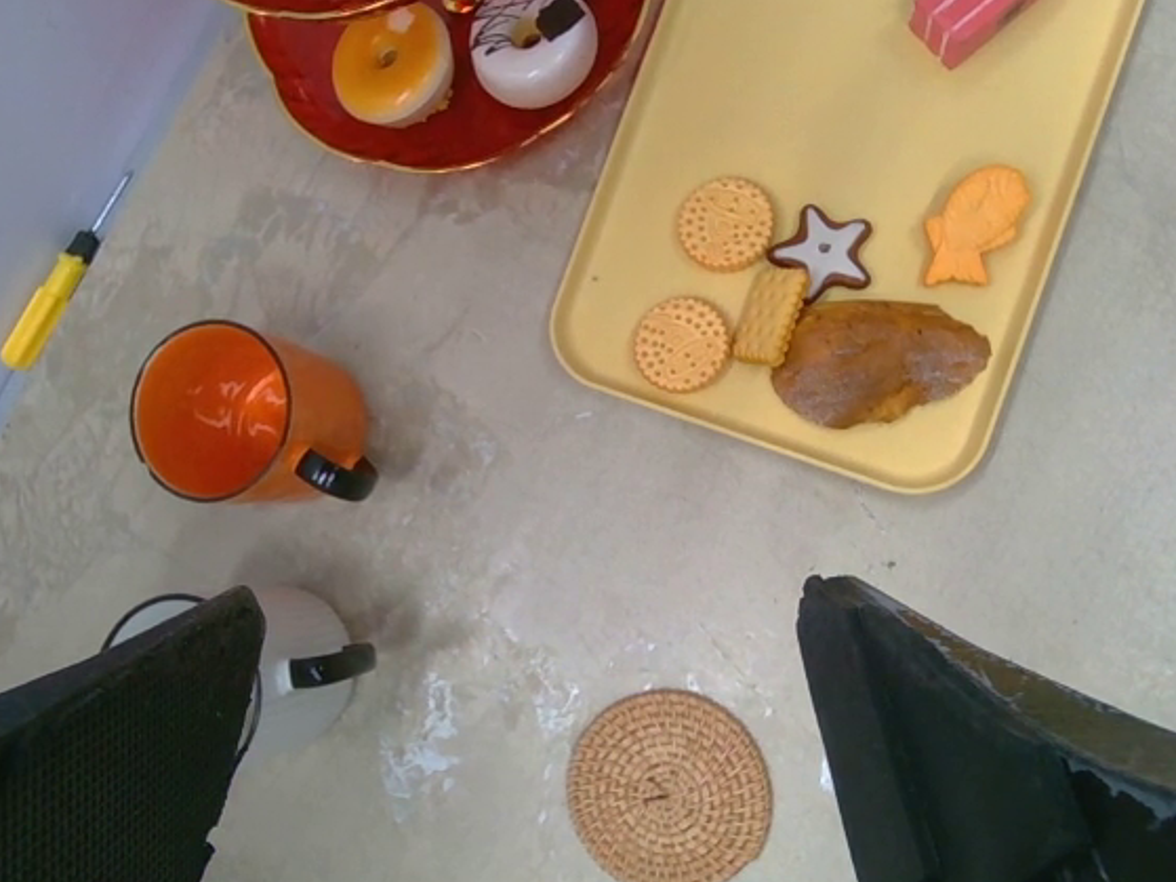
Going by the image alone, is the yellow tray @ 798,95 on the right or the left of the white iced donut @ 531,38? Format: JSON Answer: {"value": "right"}
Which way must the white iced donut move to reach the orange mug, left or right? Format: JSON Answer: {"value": "left"}
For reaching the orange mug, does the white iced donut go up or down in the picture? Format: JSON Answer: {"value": "down"}
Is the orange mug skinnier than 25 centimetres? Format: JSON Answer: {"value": true}
